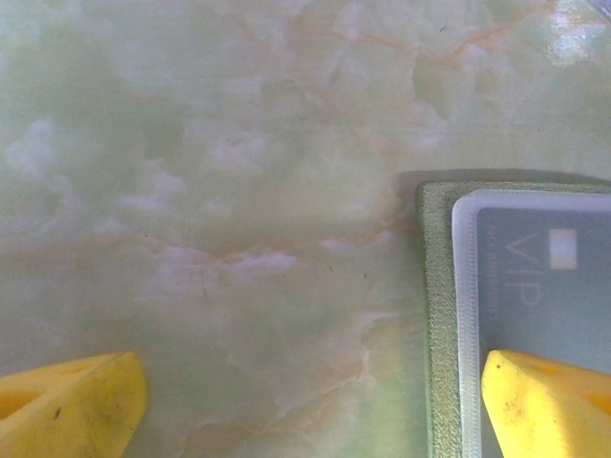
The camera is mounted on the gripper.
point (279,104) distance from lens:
10.5 centimeters
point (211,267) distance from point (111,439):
4.4 centimeters
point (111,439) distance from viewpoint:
8.2 centimeters
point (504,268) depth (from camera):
9.9 centimeters
